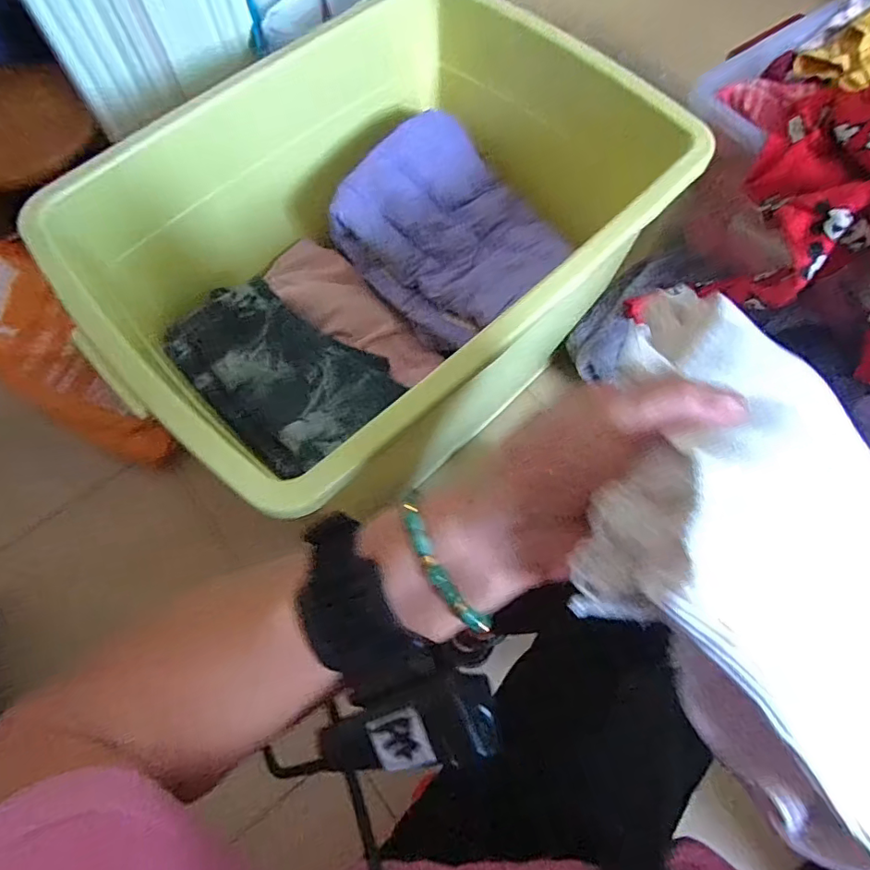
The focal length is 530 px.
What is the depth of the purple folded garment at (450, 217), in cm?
67.7
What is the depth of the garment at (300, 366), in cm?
63.4
